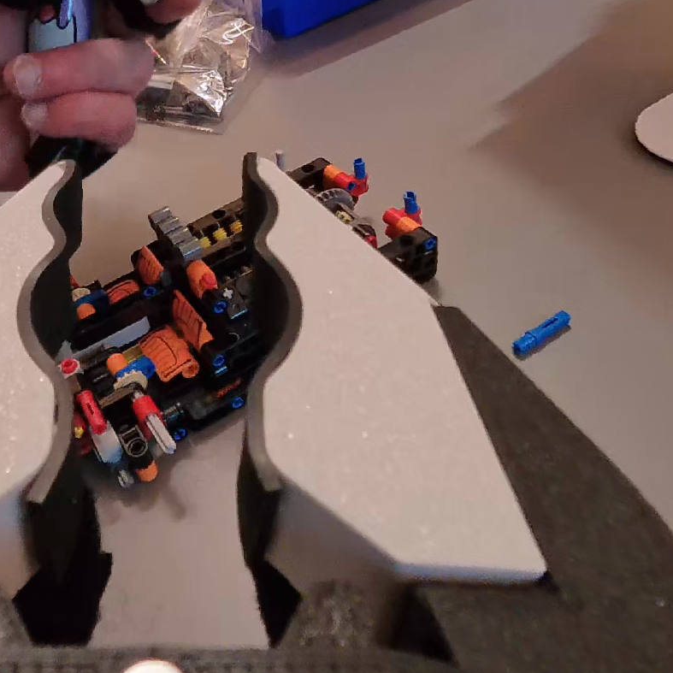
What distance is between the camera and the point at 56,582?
22.0 centimetres

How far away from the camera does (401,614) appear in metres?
0.073

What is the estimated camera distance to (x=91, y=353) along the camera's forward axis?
9.90 inches

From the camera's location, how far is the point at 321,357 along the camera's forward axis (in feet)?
0.290

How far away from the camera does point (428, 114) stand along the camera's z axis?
38.2 centimetres

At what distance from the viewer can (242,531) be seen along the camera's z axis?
0.227 meters

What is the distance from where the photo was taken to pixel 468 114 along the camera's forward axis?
1.239 feet

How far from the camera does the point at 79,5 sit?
0.244 meters
